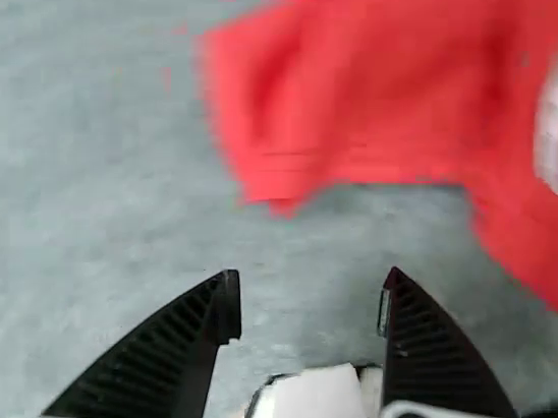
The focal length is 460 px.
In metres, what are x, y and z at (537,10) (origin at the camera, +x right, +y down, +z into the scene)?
(0.111, -0.086, 0.205)

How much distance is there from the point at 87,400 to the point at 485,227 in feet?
0.660

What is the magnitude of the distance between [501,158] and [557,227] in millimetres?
40

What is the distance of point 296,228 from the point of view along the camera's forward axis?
235 millimetres

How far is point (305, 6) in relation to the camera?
0.686ft

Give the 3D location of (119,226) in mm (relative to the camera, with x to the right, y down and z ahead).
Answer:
(-83, 9, 239)

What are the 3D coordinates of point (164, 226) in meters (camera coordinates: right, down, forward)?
(-0.060, 0.009, 0.238)

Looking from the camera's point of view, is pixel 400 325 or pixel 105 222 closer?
pixel 400 325

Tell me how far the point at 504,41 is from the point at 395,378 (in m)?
0.179

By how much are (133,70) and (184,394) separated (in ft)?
0.569

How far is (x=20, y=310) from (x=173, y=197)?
11.1 centimetres

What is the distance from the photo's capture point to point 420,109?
0.718 ft

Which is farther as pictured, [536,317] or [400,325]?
[536,317]

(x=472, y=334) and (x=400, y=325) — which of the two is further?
(x=472, y=334)

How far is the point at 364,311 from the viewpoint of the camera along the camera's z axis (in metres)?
0.243

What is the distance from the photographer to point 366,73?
0.693 ft

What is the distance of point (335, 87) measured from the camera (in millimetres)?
212

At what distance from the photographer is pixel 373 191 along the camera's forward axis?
22.9 cm

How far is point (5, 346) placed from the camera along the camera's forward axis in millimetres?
259

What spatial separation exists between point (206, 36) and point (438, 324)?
6.61 inches

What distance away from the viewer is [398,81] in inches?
8.41
